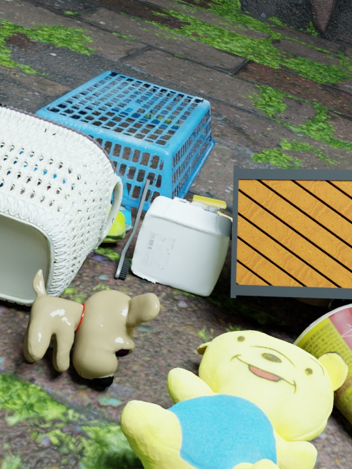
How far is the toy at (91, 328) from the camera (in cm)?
56.7
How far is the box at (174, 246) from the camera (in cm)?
74.2
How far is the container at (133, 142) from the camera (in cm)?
97.5
